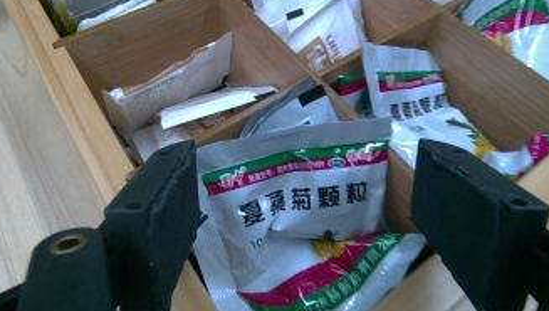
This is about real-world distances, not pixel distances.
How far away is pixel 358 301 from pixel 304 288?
16 millimetres

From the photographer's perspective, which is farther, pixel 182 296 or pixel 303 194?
pixel 303 194

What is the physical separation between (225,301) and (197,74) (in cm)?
10.6

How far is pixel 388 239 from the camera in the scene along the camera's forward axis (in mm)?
119

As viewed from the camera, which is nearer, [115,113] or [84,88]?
[84,88]

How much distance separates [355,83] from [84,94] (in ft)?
0.31

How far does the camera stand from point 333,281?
0.12 meters

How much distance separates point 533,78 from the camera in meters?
0.13

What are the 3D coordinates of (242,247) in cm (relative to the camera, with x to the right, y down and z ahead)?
(-1.0, 2.8, 11.4)

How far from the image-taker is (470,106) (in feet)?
0.53

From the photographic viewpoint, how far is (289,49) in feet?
0.45

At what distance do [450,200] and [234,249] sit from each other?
6.5cm

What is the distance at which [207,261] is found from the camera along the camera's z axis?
0.11 metres

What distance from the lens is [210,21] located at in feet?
0.55

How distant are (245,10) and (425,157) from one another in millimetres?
99

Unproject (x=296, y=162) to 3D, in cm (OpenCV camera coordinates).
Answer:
(0.7, 0.2, 11.4)

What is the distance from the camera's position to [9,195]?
186mm

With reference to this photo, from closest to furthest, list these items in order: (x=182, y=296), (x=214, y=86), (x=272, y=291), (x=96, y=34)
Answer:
(x=182, y=296), (x=272, y=291), (x=96, y=34), (x=214, y=86)

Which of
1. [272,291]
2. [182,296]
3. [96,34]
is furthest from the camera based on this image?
[96,34]

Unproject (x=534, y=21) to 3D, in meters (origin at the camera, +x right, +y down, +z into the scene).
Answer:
(0.124, -0.064, 0.169)

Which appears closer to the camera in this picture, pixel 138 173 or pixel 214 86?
pixel 138 173

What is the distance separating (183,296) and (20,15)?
5.20 inches

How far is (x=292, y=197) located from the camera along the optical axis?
11.6cm
